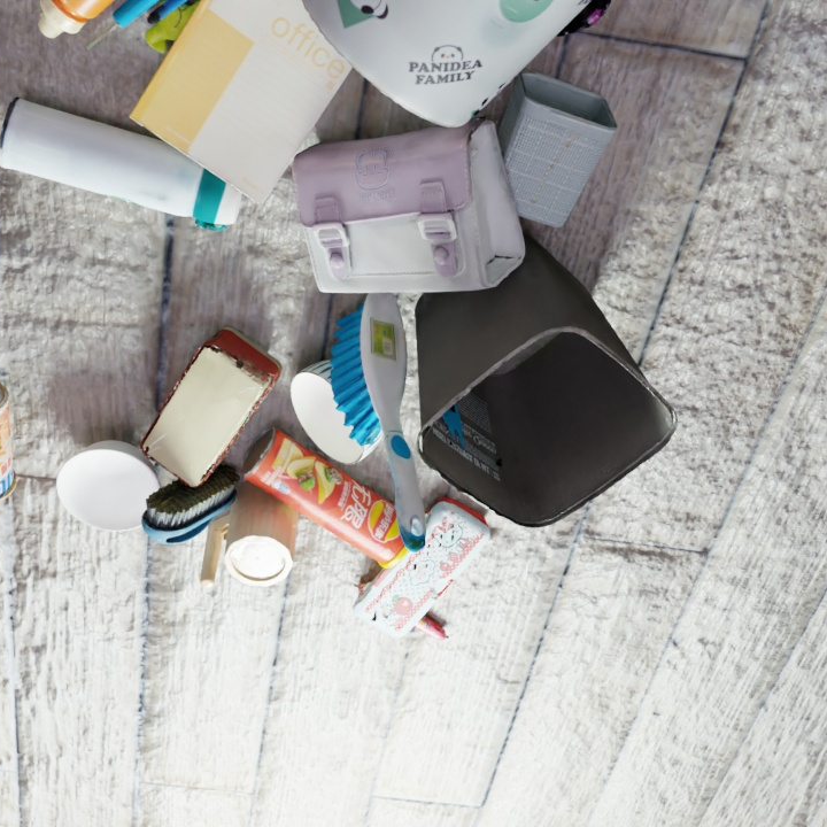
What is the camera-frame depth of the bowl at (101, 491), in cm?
121.4
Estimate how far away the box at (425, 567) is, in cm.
129.6
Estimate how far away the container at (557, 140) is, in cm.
98.9
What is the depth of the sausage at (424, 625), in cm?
136.8
